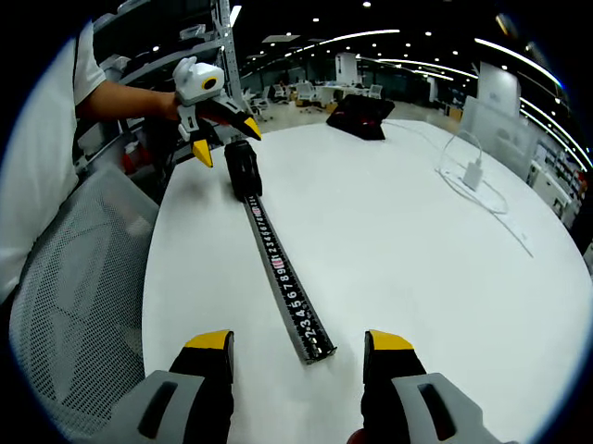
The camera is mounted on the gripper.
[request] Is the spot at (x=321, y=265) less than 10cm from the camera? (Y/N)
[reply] N
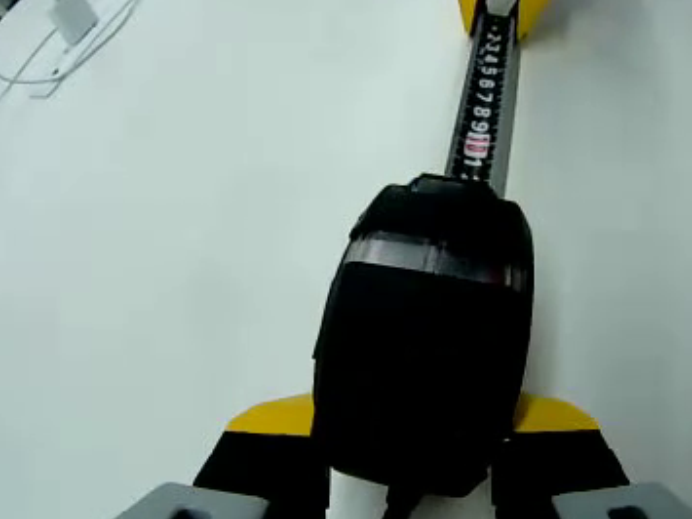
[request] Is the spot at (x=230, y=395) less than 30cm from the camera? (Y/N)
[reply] Y
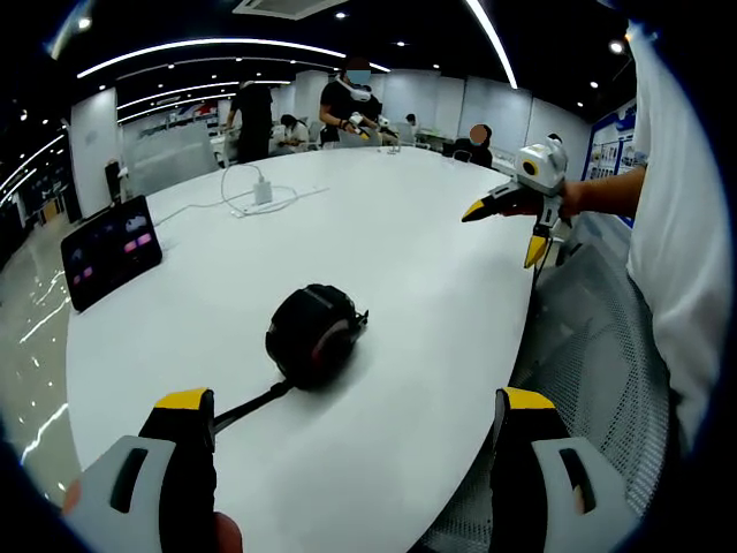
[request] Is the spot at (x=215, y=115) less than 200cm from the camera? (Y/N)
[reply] N
